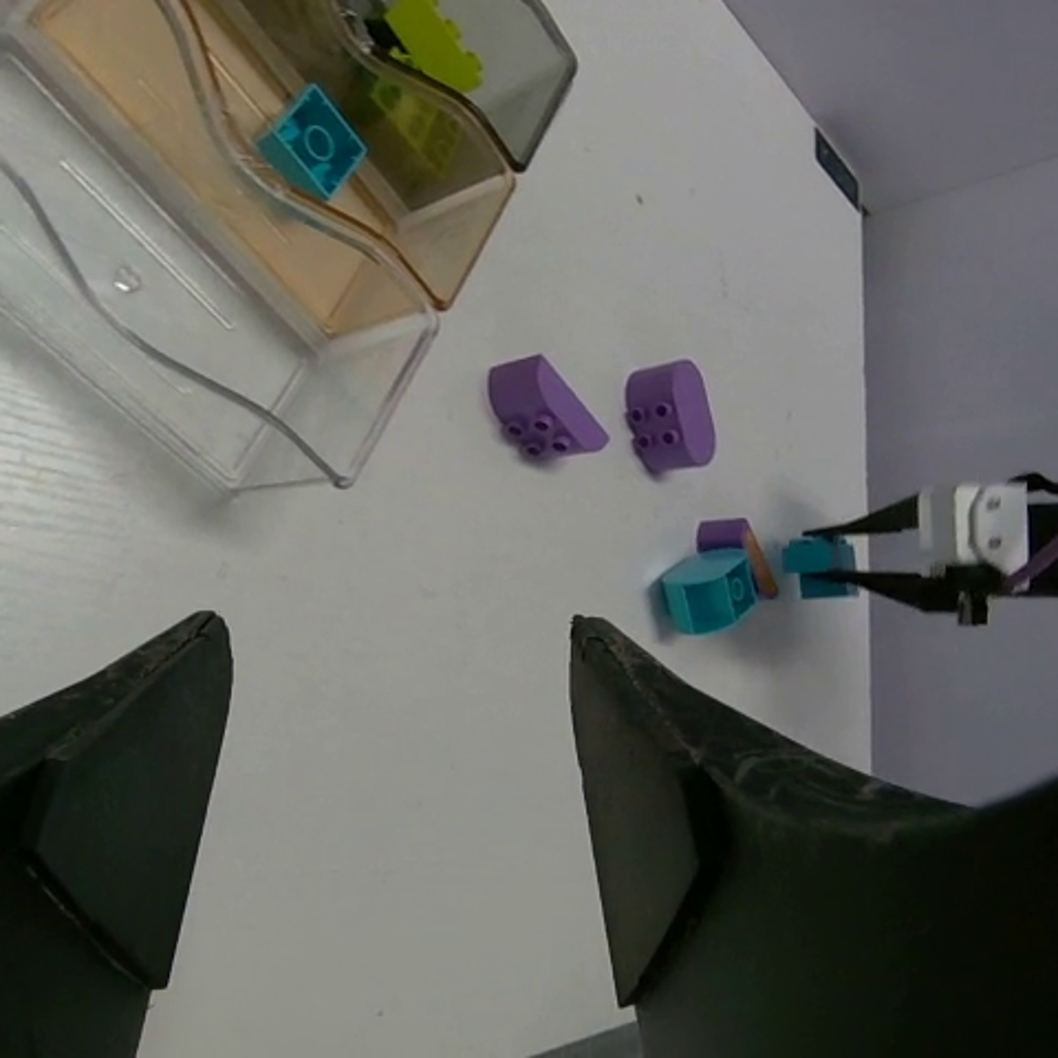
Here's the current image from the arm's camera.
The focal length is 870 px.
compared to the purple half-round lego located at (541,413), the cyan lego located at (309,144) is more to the left in this shot.
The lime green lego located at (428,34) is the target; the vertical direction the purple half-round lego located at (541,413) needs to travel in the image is up.
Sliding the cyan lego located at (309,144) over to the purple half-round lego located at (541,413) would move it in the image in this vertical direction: down.
